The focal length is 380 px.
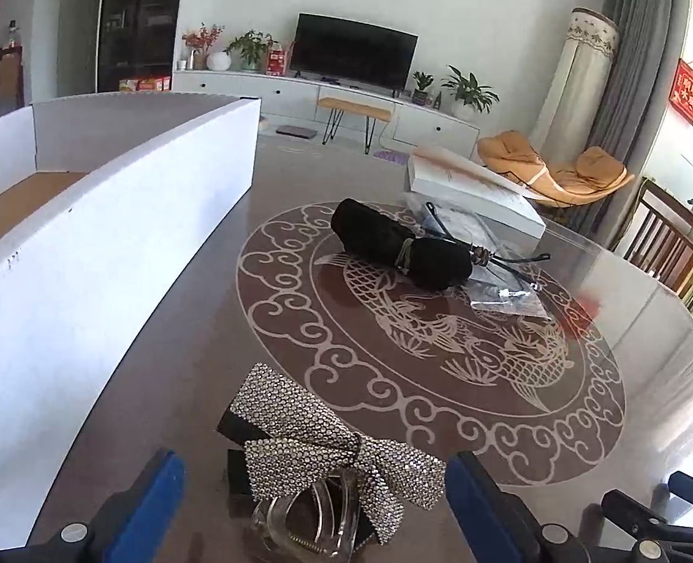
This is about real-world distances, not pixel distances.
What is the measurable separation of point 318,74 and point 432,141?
39.47 inches

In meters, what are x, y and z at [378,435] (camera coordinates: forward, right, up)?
(0.182, 0.018, -0.078)

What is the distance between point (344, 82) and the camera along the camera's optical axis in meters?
2.69

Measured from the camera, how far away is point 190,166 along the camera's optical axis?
0.717 ft

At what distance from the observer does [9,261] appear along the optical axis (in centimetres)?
8.3

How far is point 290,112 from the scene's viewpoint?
2.67 meters

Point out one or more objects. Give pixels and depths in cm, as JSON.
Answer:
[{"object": "white open box", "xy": [33, 273], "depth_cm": 9.6}, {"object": "rhinestone bow hair clip", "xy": [321, 469], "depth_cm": 11.9}]

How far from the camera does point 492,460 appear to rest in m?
0.18

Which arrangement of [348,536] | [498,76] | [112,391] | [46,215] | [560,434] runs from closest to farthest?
[46,215]
[348,536]
[112,391]
[560,434]
[498,76]

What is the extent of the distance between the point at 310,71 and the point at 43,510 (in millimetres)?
3074

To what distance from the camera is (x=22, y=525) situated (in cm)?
8.4

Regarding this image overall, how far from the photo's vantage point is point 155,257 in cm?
20.2

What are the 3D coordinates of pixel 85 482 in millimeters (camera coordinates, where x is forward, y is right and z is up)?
(119, -115, -84)

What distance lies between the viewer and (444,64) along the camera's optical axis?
2.50 metres

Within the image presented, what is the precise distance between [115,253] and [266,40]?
3049 millimetres

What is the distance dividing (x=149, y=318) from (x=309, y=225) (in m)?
0.18

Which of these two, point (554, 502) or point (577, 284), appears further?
point (577, 284)

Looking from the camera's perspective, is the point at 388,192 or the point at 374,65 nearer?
the point at 388,192
